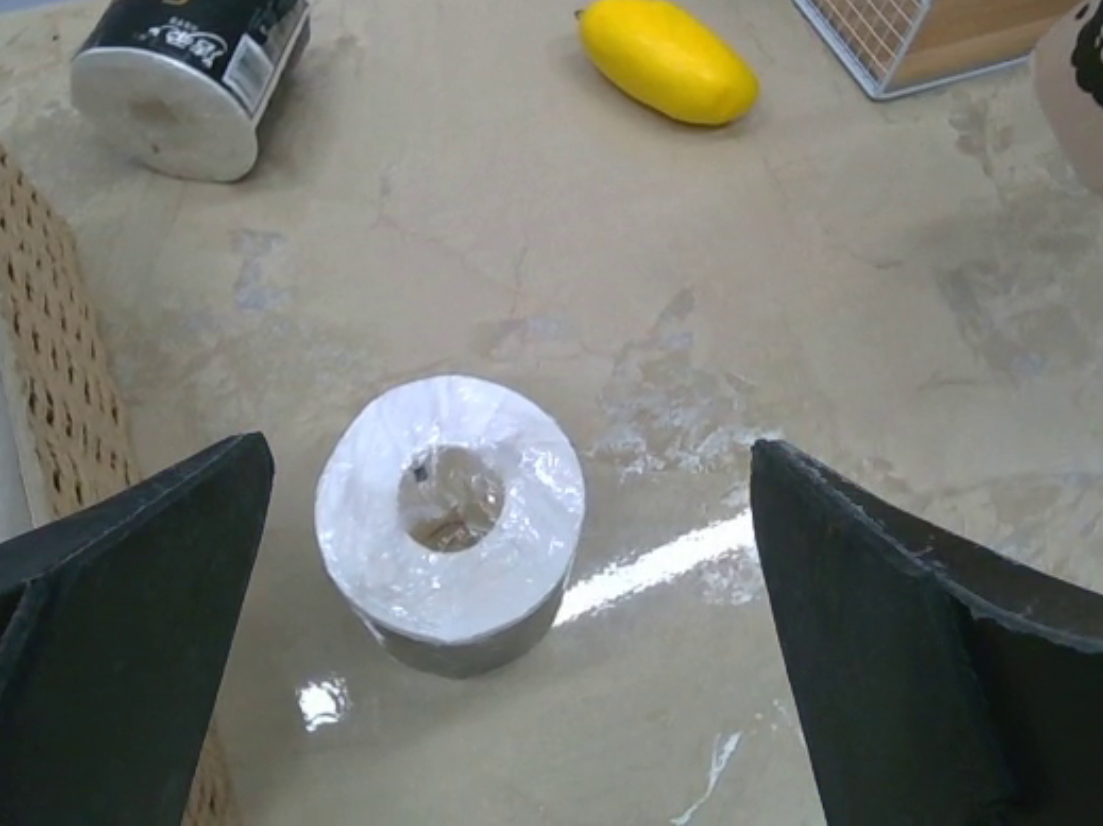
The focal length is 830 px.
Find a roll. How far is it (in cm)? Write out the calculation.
Location: (451, 495)
Edges: (317, 486), (572, 558)
Size in the image = √((572 - 317)² + (558 - 486)²) = 265 px
True size ≈ 9.6 cm
Depth = focal length · true size / size in the image = 830 · 9.6 / 265 = 30.1 cm
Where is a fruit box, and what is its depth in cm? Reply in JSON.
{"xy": [45, 349], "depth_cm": 33.8}
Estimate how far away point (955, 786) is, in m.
0.077
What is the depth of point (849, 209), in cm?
50.9
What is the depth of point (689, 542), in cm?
40.3
